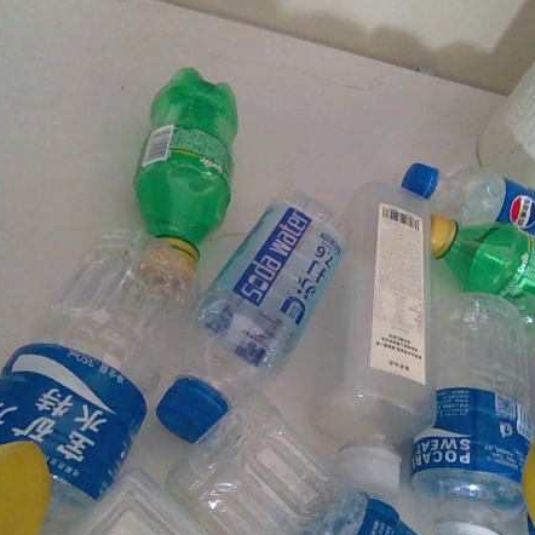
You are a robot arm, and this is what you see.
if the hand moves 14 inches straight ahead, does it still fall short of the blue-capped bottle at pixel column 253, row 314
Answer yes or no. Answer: No
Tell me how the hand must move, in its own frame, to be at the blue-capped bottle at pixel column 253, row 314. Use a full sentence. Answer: The hand-frame displacement from the fingertips to the blue-capped bottle at pixel column 253, row 314 is 0.6 inches left, 1.7 inches down and 5.6 inches forward.
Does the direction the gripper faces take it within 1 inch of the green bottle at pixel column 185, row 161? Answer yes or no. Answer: No
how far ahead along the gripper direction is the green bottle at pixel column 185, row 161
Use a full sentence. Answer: The green bottle at pixel column 185, row 161 lies ahead of the gripper tips, along the gripper axis, by 8.4 inches.
